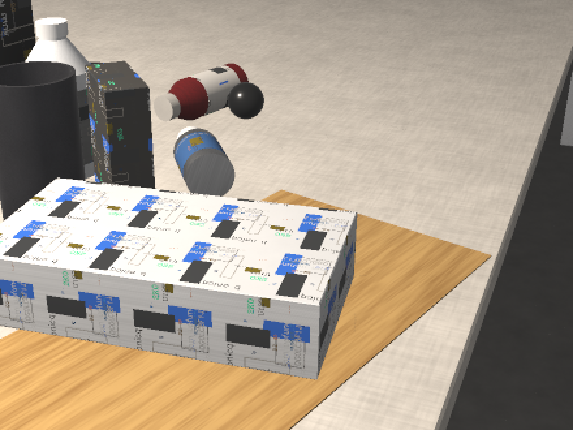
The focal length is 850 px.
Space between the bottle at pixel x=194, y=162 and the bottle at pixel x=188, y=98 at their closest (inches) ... 3.6
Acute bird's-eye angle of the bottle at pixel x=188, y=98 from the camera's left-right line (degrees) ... 53
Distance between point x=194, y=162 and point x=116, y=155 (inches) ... 3.1
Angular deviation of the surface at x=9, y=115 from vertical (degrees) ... 0
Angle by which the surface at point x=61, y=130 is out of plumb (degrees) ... 0
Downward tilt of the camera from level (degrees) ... 26
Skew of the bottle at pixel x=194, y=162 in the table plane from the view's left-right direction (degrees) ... 74
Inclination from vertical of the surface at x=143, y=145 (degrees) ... 0
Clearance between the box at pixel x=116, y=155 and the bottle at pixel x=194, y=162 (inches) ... 1.3
